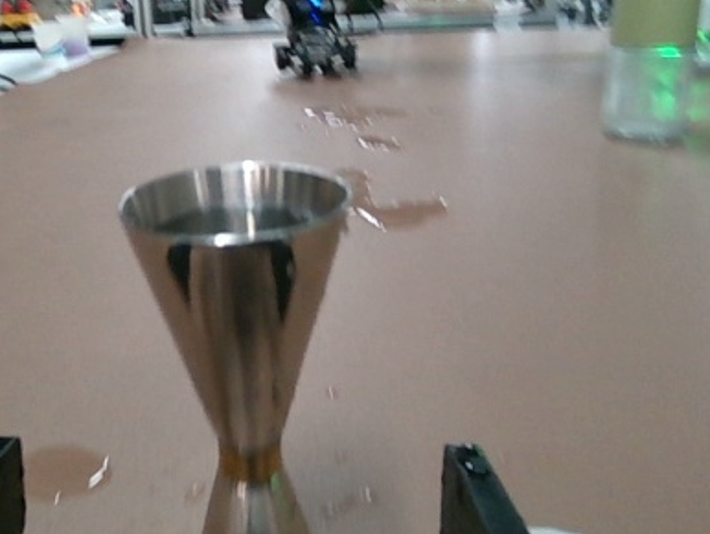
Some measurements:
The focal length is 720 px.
### the spot at pixel [556, 394] further than 20 centimeters from cam
True or false?
true

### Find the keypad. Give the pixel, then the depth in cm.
not in the image

### which one is more distant the upright jigger or the spot at pixel [668, 321]
the spot at pixel [668, 321]

### How far back from the lens is the spot at pixel [24, 417]? Measure in cm. Roughly is fine.
27 centimeters

